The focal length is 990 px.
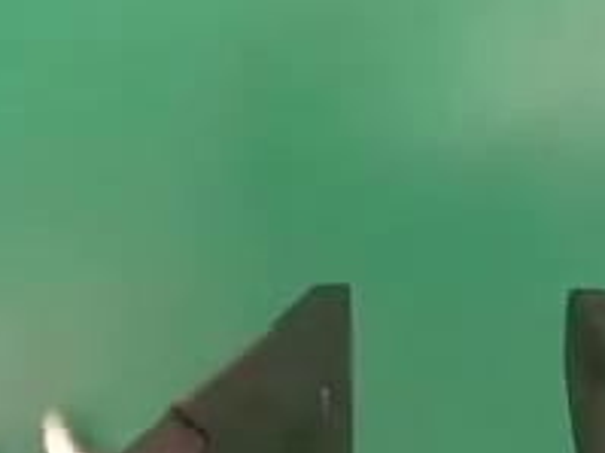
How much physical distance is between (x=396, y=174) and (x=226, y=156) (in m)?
0.028

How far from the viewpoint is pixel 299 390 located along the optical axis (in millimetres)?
80

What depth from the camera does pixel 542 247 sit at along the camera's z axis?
16.2 cm

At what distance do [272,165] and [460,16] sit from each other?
1.55 inches

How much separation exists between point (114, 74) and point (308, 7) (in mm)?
34

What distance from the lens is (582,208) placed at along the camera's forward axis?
0.161m

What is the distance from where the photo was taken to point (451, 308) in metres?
0.166

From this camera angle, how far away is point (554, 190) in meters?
0.161

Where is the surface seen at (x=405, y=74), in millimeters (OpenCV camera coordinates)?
(17, -25, 159)

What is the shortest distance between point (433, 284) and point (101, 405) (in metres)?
0.060

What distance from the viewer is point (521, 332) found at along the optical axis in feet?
0.542

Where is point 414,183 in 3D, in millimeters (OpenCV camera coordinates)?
(19, -7, 162)

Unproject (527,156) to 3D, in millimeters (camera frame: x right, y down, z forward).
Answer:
(37, -12, 160)

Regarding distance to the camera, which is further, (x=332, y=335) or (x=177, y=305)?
(x=177, y=305)

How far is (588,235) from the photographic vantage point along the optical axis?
0.530 ft

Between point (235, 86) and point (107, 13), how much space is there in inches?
0.94

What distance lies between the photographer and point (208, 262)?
167 millimetres

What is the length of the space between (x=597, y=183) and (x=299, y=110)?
0.166ft

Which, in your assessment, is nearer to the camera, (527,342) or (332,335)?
(332,335)

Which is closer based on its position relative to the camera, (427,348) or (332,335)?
(332,335)

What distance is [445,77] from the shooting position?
0.521ft
